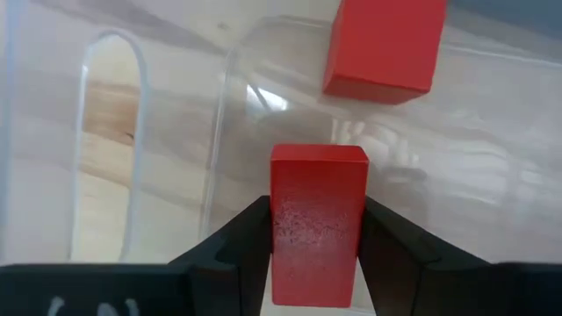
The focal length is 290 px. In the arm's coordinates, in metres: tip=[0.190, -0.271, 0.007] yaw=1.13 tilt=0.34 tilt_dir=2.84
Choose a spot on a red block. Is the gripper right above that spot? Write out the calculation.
Red block: pixel (318, 220)
Going straight down, the gripper lands at: (312, 208)
Gap right in the image ≈ 0.002 m
Gap up in the image ≈ -0.001 m
Image right, in the arm's axes = (cos(yaw), sin(yaw)) = (cos(1.13), sin(1.13)) = (0.427, 0.904)
Image up, in the arm's axes = (-sin(yaw), cos(yaw)) = (-0.904, 0.427)
Move = gap right · image right + gap up · image up = 0.002 · (0.427, 0.904) + (-0.001) · (-0.904, 0.427) = (0.002, 0.001) m
New position = tip + move = (0.190, -0.271) + (0.002, 0.001) = (0.192, -0.270) m
Length of the move = √(0.002² + 0.001²) = 0.002 m
Lined up (within 0.02 m)? 0.002 < 0.02, so yes
